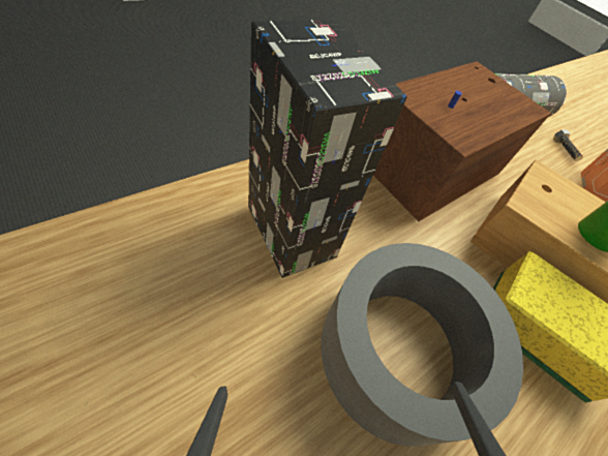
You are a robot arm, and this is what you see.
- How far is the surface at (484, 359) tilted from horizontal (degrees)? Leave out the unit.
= 90
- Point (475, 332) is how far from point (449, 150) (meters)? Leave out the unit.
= 0.13
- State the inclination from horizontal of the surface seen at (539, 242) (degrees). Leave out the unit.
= 90
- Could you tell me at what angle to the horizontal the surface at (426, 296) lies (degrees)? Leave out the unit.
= 90
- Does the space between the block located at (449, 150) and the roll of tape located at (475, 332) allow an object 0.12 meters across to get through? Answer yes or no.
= No
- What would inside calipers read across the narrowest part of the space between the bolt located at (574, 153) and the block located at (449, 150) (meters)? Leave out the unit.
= 0.12
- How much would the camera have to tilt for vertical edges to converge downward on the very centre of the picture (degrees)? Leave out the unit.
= 36
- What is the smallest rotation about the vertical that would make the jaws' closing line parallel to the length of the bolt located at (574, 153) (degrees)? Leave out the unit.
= 84
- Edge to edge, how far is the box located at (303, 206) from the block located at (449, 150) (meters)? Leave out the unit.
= 0.08
